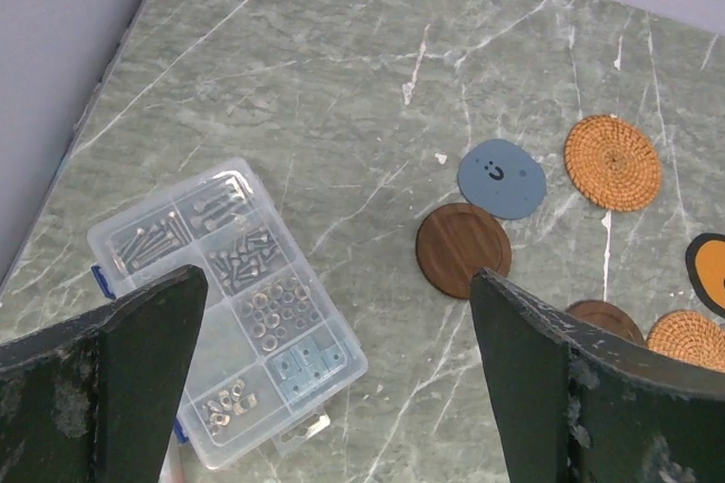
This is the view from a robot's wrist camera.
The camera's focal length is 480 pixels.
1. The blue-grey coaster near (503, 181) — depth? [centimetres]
around 47.3 cm
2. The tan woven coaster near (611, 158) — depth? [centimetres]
around 49.6 cm
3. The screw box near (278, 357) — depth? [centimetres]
around 35.6 cm
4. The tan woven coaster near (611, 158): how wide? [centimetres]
around 10.8 cm
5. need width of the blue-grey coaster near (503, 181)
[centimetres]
around 8.8 cm
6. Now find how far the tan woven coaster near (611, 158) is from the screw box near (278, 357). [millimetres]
around 388 mm
